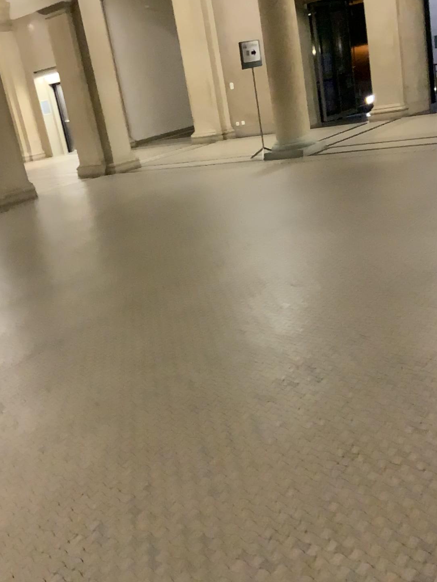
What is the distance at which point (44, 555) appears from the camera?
6.80ft

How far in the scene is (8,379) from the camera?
3513 millimetres

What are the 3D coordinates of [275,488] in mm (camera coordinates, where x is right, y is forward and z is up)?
(193, 2215, -671)

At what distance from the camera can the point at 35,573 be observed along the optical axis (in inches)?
78.7

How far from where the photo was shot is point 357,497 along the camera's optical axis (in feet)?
6.89

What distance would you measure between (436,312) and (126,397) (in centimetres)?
164

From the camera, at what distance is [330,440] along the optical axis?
8.00 feet

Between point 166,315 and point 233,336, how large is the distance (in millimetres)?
651

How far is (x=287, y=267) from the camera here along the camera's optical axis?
458 centimetres

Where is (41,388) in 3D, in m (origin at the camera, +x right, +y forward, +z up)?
(-0.91, 3.32, -0.50)

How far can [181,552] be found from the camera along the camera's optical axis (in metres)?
1.99

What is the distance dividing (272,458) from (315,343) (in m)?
1.02

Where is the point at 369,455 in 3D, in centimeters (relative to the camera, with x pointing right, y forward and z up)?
(53, 230, -58)

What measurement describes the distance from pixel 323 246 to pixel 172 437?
8.70 ft

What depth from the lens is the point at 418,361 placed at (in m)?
2.91

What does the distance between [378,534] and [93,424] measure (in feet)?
4.52

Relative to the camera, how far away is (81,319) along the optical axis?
4.27 m

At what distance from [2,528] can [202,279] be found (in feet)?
8.63
